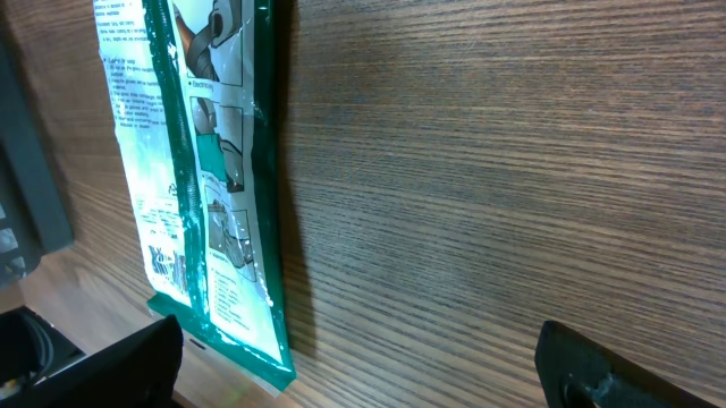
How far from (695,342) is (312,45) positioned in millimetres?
159

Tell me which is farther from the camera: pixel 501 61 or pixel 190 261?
pixel 190 261

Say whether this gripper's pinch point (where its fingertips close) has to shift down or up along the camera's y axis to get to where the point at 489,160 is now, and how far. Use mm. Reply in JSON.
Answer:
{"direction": "up", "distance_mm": 49}

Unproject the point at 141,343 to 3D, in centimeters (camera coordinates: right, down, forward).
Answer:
(-4.6, 3.0, 7.7)

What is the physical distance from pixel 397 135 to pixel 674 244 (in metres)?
0.089

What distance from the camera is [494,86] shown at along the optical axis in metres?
0.113

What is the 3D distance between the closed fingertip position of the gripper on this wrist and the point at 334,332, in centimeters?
10.7

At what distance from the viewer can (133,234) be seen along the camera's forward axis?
29.6cm

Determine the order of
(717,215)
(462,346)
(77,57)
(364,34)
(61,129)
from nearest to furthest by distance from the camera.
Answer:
(717,215), (364,34), (462,346), (77,57), (61,129)

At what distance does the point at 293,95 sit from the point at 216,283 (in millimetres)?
126

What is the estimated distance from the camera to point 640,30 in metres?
0.090

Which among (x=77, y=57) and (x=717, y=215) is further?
(x=77, y=57)

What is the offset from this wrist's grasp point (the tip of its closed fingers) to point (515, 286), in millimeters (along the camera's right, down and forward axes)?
(56, -5, 36)

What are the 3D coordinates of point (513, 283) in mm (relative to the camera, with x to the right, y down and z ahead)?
(55, 29, 131)

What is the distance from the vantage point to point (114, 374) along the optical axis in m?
0.069

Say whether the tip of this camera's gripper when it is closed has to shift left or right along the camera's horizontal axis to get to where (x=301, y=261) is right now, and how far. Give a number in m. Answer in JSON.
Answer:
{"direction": "left", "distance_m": 0.030}

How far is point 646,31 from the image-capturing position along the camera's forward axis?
0.294 ft

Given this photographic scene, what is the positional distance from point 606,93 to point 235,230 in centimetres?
15.4

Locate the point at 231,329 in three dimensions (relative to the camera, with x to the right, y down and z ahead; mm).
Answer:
(-76, 76, 220)

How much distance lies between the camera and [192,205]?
0.212m

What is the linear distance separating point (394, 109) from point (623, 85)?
0.224 ft

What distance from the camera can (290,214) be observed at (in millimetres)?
183

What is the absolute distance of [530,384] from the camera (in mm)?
140

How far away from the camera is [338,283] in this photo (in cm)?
18.1

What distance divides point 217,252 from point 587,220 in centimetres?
18.2

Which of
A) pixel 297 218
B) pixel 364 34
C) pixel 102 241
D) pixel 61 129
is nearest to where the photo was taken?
pixel 364 34

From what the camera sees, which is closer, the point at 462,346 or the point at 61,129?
the point at 462,346
